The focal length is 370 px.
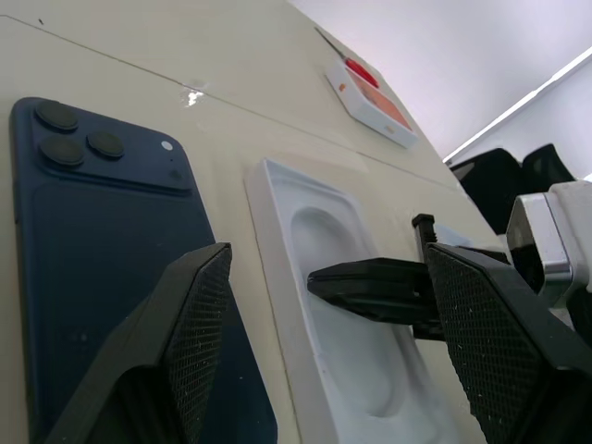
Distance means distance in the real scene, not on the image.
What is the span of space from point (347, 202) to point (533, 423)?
23.2 centimetres

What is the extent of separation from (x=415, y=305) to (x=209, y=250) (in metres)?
0.131

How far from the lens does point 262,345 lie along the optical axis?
6.44 inches

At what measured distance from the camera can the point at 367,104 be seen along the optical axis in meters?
0.490

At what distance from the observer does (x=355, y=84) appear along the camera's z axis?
0.493m

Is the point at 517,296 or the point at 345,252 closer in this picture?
the point at 517,296

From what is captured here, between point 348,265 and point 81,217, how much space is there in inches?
5.00

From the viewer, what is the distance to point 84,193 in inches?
5.49

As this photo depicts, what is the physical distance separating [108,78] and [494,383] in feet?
0.732

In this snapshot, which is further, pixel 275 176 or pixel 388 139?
pixel 388 139

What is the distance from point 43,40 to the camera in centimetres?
18.2

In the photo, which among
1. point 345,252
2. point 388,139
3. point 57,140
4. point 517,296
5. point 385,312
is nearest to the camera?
point 517,296

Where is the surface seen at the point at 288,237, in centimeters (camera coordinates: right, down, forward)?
(-0.4, 0.5, 20.2)

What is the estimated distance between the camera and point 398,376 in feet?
0.705

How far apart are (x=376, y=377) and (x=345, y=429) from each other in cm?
4.7

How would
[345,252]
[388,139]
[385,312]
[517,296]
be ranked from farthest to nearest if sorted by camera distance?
[388,139], [345,252], [385,312], [517,296]

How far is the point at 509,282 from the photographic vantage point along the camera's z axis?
0.073 m

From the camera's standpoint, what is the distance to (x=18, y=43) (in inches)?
6.66

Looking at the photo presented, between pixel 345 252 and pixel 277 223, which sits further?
pixel 345 252

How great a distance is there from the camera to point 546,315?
0.065 m

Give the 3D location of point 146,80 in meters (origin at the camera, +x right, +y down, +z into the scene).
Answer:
(-0.092, -0.092, 0.224)

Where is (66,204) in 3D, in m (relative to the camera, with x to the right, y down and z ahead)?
(-0.083, -0.008, 0.132)
